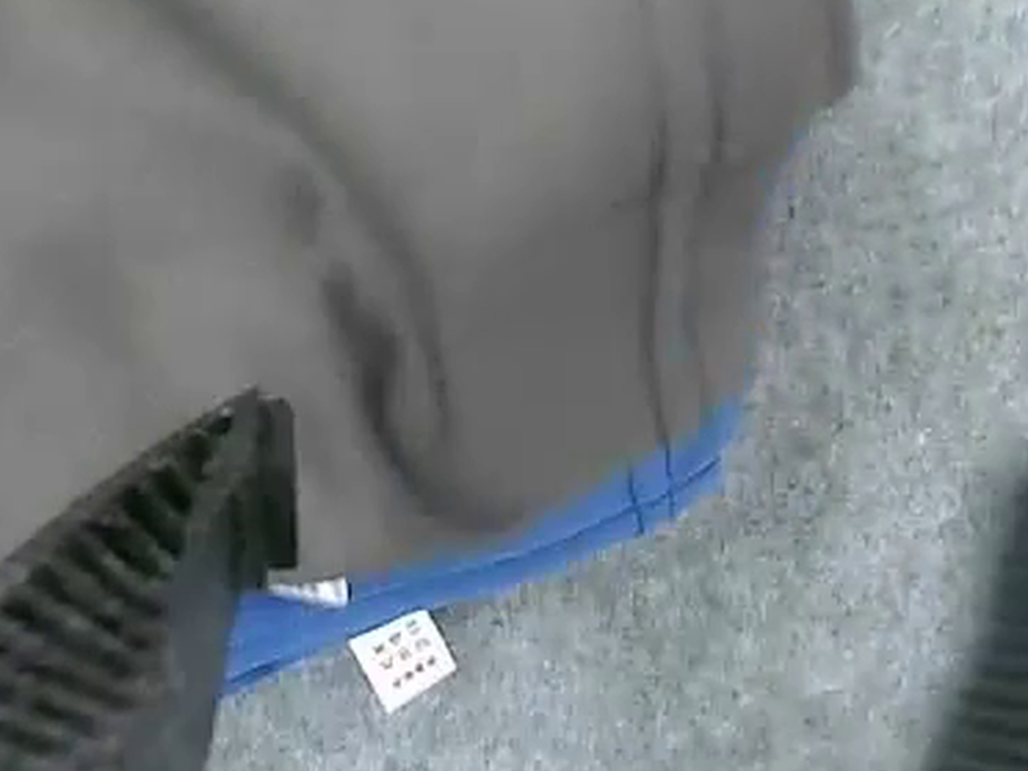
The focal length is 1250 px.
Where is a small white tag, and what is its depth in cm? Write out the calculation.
Pixel: (396, 656)
Edges: (368, 678), (443, 636)
Apparent size = √((443 − 368)² + (678 − 636)²) = 86 px
Physical size ≈ 1.5 cm
Distance from the camera = focal length × physical size ÷ apparent size = 1250 × 1.5 ÷ 86 = 21.8 cm
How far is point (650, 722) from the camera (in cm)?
22.6
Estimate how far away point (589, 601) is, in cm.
22.6
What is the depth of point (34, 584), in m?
0.101
